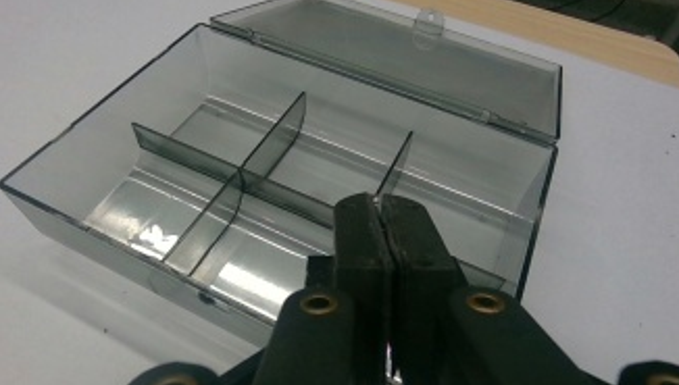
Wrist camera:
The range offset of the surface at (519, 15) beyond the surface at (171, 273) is 25.7 centimetres.
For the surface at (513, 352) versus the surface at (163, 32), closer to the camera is the surface at (513, 352).
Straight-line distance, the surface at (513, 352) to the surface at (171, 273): 11.8 centimetres.
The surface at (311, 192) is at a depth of 23.0 centimetres.
